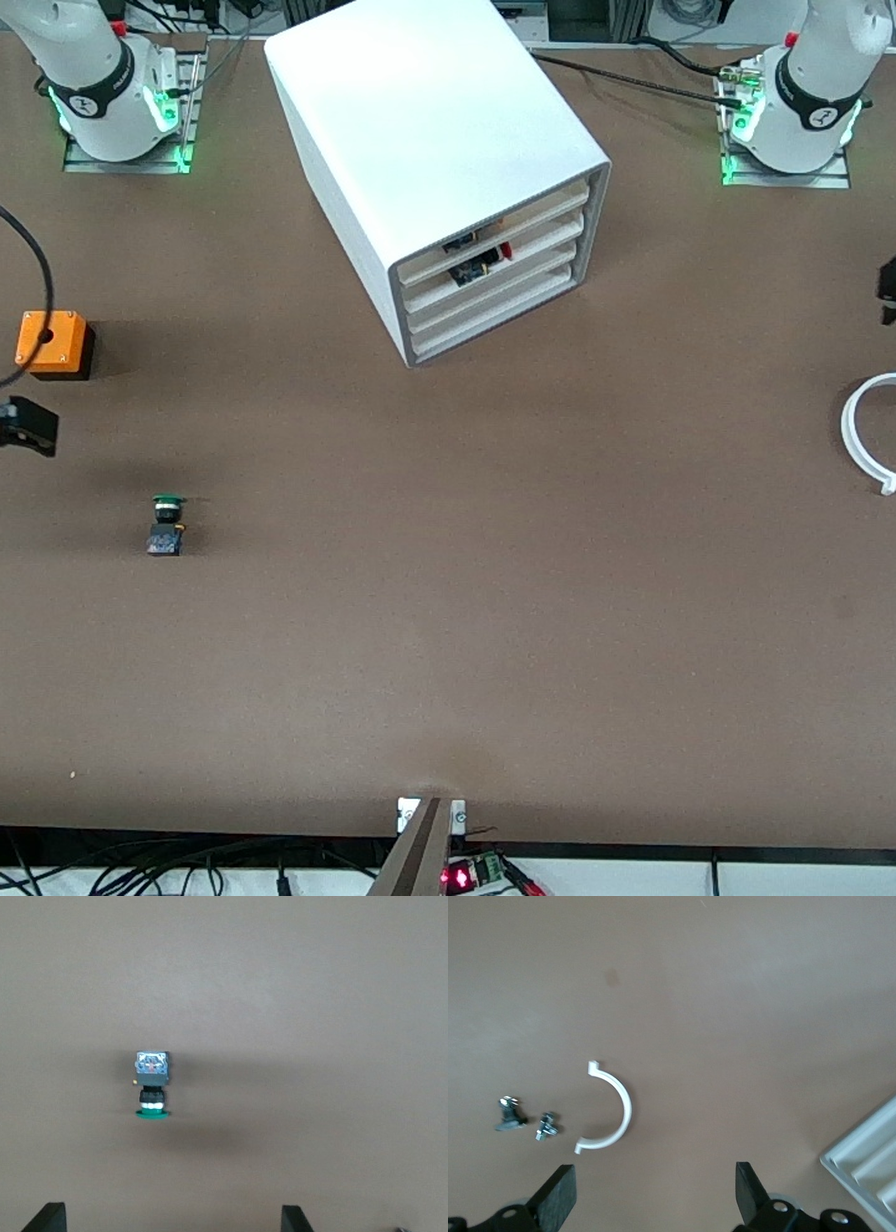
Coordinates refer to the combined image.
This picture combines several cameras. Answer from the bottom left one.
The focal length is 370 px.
How far is the point at [292, 941] from where the picture was taken? [inches] Roughly is fine. Just the number.
Answer: 17
Measure the point at [291, 1107] to the point at [257, 966], straight line. [inches] Roughly is fine. Just the number.
Answer: 7
Say how far the point at [363, 1108] is from the point at [206, 1208]. [inches] Roughly is fine. Just the number.
Answer: 9
I need to know: is the point at [363, 1108] over 40in from the camera? (yes/no)
Answer: No
The point at [206, 1208] — depth? [inches] Roughly is fine. Just the number.
Answer: 18
Need depth of the point at [291, 1107] from the camera. [inches] Roughly is fine. Just the number.
Answer: 18
